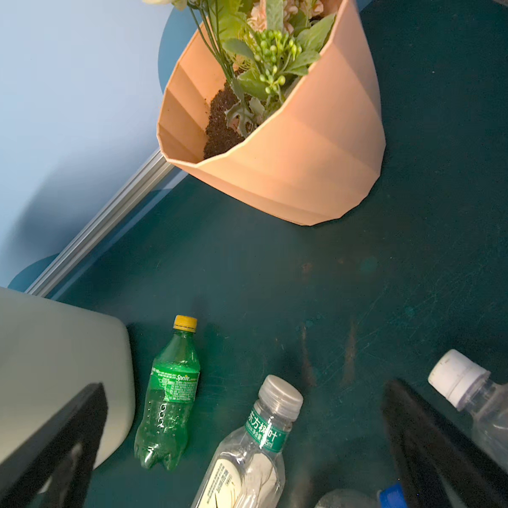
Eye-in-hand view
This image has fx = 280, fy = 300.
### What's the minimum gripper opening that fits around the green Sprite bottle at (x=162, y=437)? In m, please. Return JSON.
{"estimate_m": 0.058}

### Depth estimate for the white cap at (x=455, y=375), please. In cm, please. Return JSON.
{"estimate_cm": 19.1}

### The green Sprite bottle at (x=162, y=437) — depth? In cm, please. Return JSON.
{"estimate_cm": 32.8}

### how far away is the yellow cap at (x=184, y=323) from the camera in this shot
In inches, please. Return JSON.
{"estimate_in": 14.9}

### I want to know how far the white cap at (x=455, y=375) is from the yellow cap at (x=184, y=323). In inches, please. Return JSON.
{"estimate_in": 11.3}

